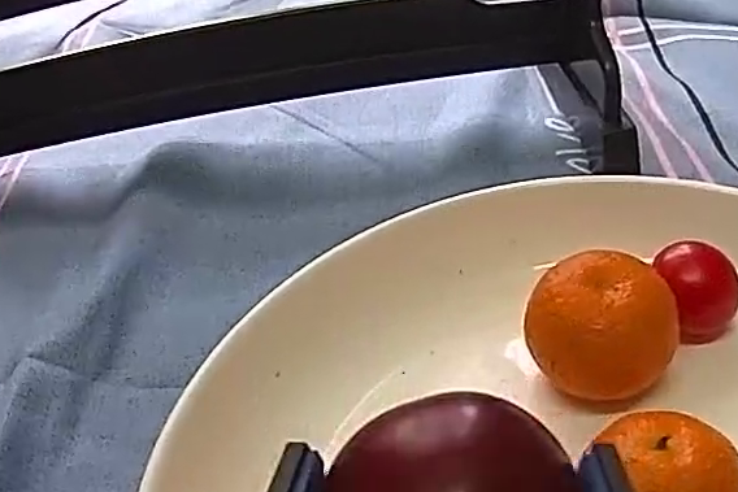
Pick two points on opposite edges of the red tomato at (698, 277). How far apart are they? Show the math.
Actual size ≈ 3.2 cm
Opposite edges: (684, 241), (721, 333)
Apparent size = √((721 − 684)² + (333 − 241)²) = 99 px
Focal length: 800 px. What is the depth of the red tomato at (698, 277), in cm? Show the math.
Distance from the camera = focal length × actual size / apparent size = 800 × 3.2 / 99 = 25.9 cm
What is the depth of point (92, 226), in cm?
32.5
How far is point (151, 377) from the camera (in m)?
0.26
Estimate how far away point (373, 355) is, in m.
0.25
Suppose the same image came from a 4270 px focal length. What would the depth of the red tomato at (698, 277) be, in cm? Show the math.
Distance from the camera = focal length × actual size / apparent size = 4270 × 3.2 / 99 = 138.0 cm
